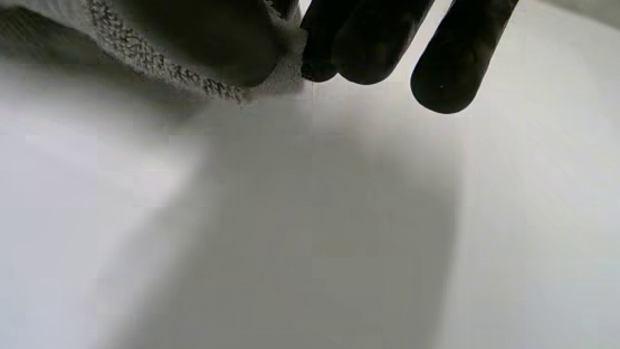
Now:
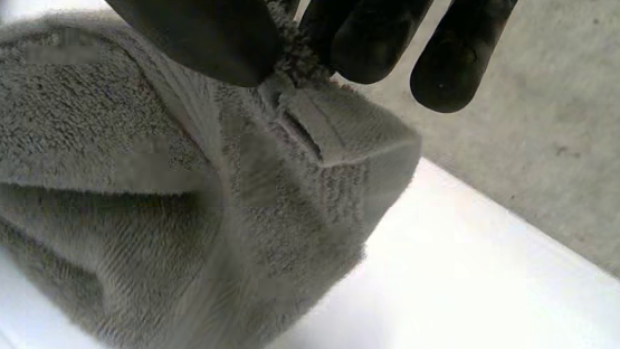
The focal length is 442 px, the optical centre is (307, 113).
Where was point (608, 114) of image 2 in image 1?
out of view
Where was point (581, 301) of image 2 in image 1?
[540, 31]
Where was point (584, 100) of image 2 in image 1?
out of view
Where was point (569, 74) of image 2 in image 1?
out of view
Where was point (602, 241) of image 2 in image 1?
out of view
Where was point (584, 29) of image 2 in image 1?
out of view
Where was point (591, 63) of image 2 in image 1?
out of view
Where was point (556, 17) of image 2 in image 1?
out of view
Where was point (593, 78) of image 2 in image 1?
out of view
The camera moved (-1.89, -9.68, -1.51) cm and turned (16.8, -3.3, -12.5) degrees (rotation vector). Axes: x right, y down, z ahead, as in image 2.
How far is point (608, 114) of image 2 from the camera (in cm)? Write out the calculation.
In image 1: out of view, so can't triangulate
Depth ≈ 53.6 cm
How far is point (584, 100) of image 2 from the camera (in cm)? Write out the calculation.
In image 1: out of view, so can't triangulate
Depth ≈ 54.5 cm
